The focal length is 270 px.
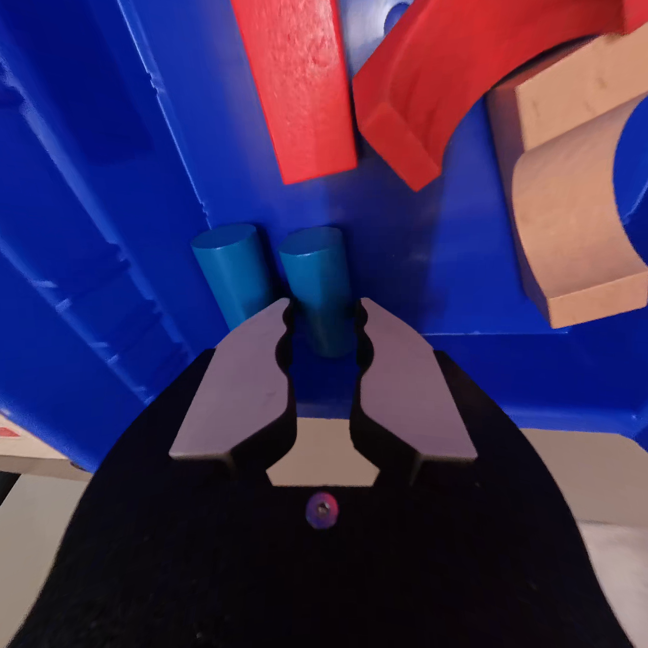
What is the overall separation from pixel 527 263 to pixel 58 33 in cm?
17.2

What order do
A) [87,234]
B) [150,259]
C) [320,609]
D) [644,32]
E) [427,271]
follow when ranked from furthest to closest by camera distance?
[427,271], [150,259], [87,234], [644,32], [320,609]

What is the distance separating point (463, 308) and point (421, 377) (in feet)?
0.277

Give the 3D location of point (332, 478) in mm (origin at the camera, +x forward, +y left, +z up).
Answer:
(321, -10, -182)

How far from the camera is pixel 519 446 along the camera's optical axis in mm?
63

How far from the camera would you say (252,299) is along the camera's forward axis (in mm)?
129

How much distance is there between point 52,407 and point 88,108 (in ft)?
0.297

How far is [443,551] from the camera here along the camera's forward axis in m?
0.044

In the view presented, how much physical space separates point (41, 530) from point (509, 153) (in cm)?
339.7

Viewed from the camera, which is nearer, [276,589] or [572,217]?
[276,589]

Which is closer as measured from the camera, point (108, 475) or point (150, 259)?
point (108, 475)

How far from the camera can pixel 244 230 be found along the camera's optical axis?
0.123 m

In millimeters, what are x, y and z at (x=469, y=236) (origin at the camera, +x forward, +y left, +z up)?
(123, -66, 40)

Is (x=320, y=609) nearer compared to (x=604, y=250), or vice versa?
(x=320, y=609)

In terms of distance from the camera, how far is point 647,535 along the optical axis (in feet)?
1.031

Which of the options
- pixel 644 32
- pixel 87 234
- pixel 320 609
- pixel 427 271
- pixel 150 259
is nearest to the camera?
pixel 320 609

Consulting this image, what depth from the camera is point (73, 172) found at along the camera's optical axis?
0.080 metres

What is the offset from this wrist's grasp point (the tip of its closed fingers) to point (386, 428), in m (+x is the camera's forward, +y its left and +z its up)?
(-0.076, -0.016, -0.036)

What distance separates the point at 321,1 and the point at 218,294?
0.105 m

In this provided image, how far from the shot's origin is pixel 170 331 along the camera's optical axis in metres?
0.117

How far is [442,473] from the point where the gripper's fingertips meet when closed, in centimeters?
9.8

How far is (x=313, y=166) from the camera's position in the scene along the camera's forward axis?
0.101 m

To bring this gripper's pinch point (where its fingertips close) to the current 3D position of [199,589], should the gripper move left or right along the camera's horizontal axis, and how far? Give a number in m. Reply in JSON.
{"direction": "left", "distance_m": 0.018}

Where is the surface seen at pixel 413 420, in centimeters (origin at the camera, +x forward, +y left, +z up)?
(6.9, -2.3, -2.5)

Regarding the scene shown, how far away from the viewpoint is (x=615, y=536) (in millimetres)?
326

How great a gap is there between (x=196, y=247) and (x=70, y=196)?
4.1cm

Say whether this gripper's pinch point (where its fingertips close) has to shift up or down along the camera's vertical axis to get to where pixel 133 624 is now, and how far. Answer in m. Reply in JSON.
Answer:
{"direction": "down", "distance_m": 0.052}
